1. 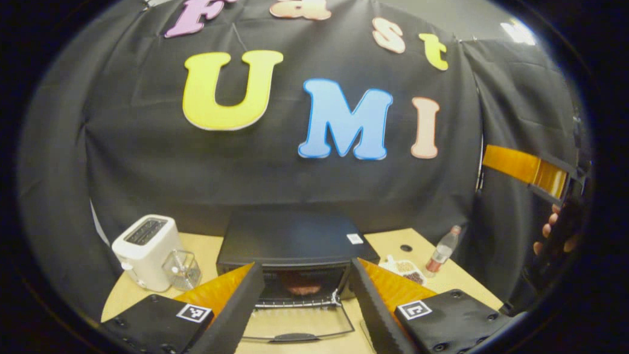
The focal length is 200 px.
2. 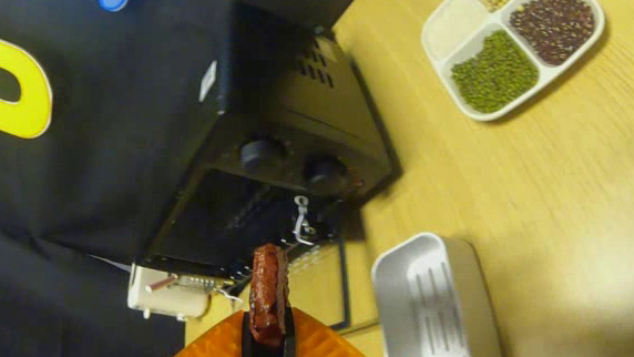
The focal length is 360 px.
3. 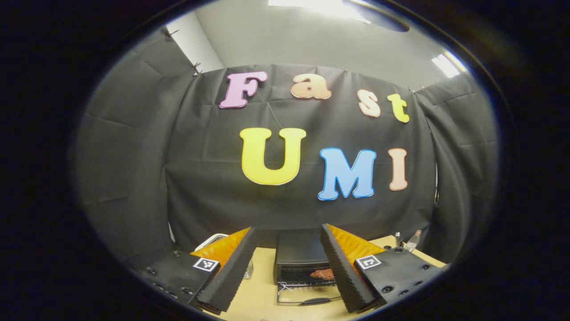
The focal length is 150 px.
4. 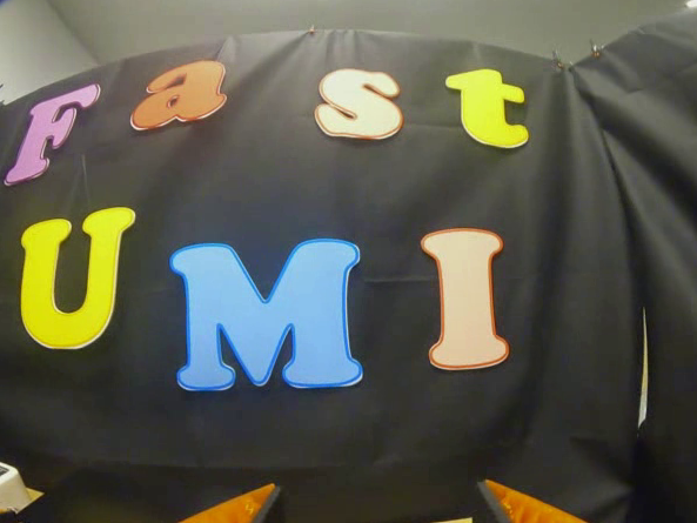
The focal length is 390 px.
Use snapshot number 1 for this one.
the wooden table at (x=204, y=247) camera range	21.6 inches
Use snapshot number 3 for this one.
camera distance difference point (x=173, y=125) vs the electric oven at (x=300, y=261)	12.9 inches
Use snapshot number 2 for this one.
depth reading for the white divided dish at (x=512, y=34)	9.0 inches
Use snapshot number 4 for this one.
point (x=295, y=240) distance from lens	27.3 inches
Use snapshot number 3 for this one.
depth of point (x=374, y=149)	28.7 inches
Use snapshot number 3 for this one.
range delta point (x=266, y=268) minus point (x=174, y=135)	-7.9 inches
